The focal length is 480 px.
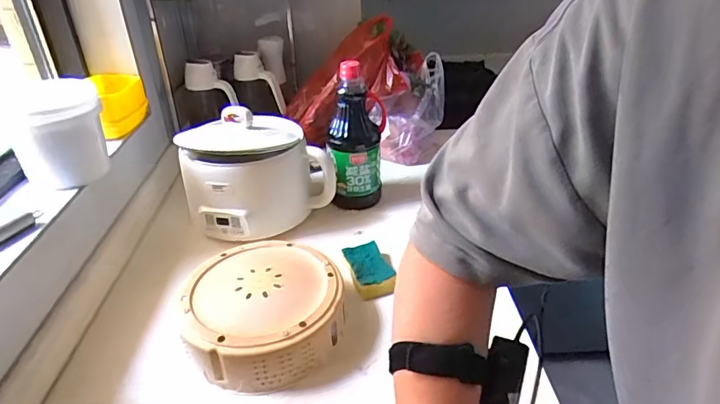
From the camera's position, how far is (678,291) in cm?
25.8

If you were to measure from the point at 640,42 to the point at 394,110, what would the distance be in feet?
2.87

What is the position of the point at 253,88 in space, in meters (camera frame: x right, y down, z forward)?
(-0.245, -0.261, 1.109)

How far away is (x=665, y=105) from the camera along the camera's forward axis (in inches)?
8.89

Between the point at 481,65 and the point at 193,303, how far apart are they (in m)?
1.13

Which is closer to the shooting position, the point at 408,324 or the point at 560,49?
the point at 560,49

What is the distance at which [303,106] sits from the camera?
1.05 metres

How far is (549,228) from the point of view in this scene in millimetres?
306

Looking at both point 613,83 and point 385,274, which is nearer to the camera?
point 613,83

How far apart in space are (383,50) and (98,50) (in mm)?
658

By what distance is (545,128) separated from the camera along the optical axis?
0.28 meters

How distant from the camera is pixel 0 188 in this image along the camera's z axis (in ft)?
2.20

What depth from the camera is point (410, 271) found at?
1.271 feet

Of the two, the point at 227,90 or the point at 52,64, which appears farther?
the point at 227,90

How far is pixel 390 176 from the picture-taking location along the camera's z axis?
1.02 metres

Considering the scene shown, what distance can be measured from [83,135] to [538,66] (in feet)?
2.05

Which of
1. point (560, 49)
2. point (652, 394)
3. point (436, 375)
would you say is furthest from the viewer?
point (436, 375)

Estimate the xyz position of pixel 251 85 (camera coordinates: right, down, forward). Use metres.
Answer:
(-0.245, -0.263, 1.087)

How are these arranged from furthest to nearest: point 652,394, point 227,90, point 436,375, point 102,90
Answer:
point 227,90 → point 102,90 → point 436,375 → point 652,394

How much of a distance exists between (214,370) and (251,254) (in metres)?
0.17

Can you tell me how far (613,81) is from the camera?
0.24 metres

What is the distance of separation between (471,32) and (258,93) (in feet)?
2.10

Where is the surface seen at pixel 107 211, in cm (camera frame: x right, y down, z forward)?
(-38.8, 1.4, 74.3)
